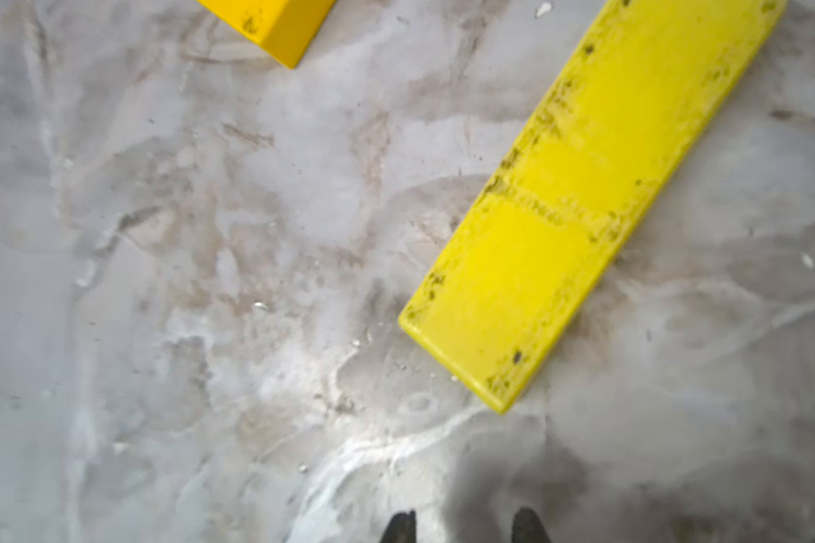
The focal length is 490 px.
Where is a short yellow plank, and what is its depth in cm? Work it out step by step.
Pixel: (675, 36)
Opposite edges: (524, 126), (647, 207)
Span in the image = sqrt((647 - 524)**2 + (207 - 126)**2) = 147 px
Real span ~ 2.8 cm
Depth = focal length * real span / span in the image = 490 * 2.8 / 147 = 9.3 cm
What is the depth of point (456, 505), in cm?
10.8
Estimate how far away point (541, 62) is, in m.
0.114
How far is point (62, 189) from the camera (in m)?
0.156
